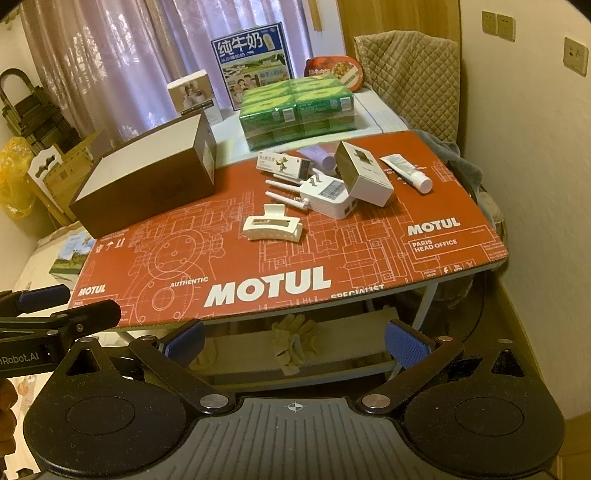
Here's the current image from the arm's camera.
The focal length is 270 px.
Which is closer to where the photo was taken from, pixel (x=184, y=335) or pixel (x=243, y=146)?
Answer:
That's pixel (x=184, y=335).
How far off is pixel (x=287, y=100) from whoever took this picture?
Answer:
About 0.581 meters.
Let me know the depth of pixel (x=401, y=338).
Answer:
I'd estimate 0.110 meters.
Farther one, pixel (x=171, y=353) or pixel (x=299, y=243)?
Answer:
It's pixel (x=299, y=243).
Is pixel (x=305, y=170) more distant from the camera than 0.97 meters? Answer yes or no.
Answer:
No
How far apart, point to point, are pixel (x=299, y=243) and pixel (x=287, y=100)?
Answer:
Roughly 0.386 meters.
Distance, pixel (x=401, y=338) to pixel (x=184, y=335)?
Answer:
I get 0.091 meters.
